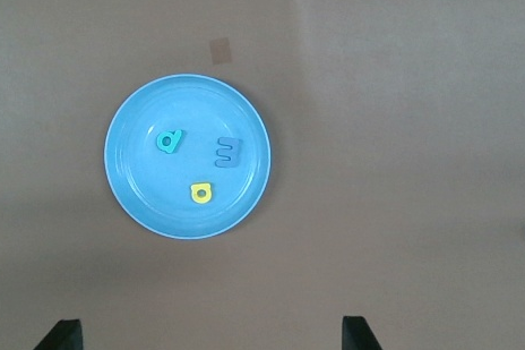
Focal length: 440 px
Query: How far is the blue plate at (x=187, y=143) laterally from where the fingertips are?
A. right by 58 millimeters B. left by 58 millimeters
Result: B.
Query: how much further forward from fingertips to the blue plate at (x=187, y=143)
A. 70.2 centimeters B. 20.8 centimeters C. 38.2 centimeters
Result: C.
